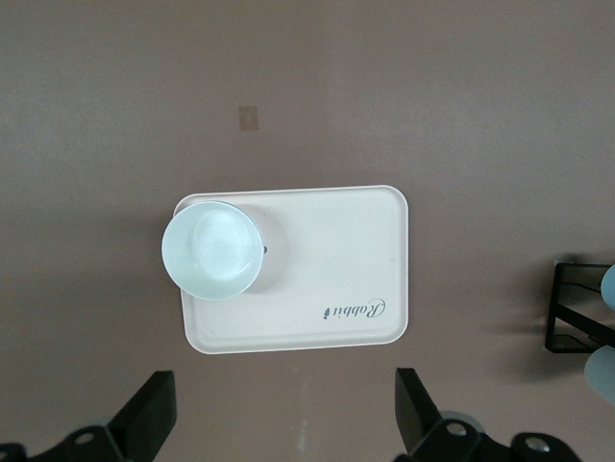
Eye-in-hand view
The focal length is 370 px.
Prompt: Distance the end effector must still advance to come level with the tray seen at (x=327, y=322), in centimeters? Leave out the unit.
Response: 35.0

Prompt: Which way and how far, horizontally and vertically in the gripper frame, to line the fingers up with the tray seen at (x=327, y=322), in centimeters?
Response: 3.3 to the right; 9.1 down

